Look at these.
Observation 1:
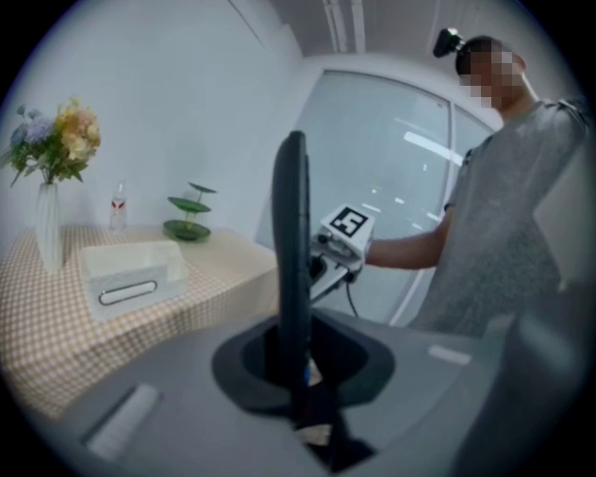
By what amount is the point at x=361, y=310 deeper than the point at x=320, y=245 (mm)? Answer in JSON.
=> {"value_mm": 563}
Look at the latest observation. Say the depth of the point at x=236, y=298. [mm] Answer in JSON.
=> {"value_mm": 471}
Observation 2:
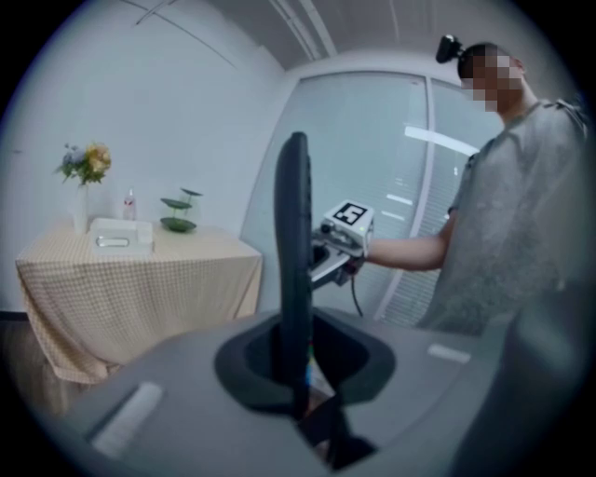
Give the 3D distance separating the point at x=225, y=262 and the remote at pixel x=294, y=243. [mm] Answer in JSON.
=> {"value_mm": 743}
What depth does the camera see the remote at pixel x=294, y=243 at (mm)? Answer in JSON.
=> {"value_mm": 72}
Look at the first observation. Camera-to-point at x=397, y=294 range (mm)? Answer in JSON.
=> {"value_mm": 739}
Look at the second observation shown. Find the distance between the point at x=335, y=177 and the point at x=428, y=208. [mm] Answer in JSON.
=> {"value_mm": 504}
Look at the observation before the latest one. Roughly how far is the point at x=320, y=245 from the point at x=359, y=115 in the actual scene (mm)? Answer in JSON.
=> {"value_mm": 1058}
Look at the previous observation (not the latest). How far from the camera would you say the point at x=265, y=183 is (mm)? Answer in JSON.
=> {"value_mm": 944}
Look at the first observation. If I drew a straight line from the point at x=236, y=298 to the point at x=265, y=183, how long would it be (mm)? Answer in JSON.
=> {"value_mm": 768}
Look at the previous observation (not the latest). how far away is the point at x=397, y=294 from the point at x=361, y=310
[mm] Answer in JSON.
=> {"value_mm": 246}
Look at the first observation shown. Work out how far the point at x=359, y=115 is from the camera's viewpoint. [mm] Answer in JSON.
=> {"value_mm": 745}
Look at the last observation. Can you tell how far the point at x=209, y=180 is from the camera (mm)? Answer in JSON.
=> {"value_mm": 957}
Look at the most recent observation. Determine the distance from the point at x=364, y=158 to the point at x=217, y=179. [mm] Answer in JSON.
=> {"value_mm": 1068}
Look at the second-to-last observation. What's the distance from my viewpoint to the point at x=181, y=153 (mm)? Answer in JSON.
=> {"value_mm": 548}
